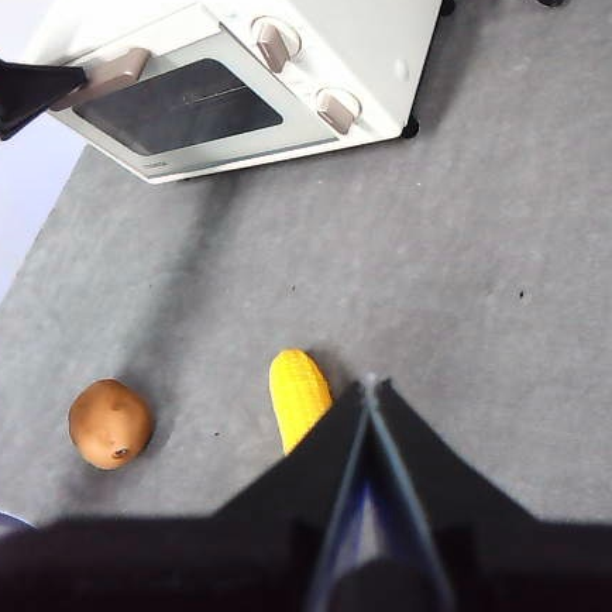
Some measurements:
- Is the breadth of the potato smaller than 5 cm?
- Nope.
- How far is the potato from where the picture was taken?
- About 53.6 cm.
- Depth to the table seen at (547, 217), please.
- About 44.2 cm.
